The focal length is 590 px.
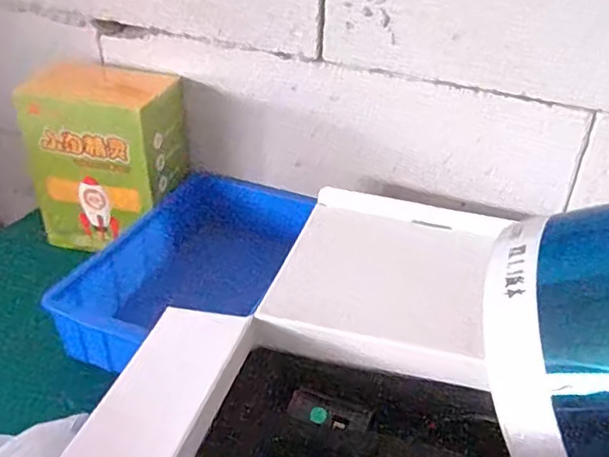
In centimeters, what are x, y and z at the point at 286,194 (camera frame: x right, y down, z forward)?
(-2.4, -4.6, 81.8)

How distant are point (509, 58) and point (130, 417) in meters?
0.472

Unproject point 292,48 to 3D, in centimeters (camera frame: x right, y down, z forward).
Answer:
(-1.4, -20.3, 66.6)

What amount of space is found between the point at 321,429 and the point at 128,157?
1.299ft

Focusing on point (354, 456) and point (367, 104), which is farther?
point (367, 104)

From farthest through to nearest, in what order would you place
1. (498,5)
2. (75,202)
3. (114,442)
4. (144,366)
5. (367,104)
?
(75,202), (367,104), (498,5), (144,366), (114,442)

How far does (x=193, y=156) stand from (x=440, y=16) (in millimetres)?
358

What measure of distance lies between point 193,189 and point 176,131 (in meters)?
0.075

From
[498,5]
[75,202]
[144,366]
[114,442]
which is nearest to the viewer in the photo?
[114,442]

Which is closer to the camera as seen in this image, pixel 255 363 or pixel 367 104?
pixel 255 363

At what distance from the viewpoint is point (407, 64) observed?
620 mm

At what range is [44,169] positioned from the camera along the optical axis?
724mm

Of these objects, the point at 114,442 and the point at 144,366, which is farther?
the point at 144,366

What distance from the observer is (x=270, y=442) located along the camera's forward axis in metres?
0.456

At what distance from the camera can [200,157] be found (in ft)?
2.545

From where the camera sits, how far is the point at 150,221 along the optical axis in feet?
2.358

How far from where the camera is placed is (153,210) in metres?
0.722

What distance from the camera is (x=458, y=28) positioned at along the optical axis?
583 mm

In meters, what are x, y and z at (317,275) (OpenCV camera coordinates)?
(0.013, 0.046, 0.573)

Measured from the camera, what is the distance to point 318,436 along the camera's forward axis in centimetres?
46.2

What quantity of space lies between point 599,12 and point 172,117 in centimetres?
48.4

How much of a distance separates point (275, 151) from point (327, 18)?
0.182 m

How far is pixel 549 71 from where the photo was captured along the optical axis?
1.851 feet
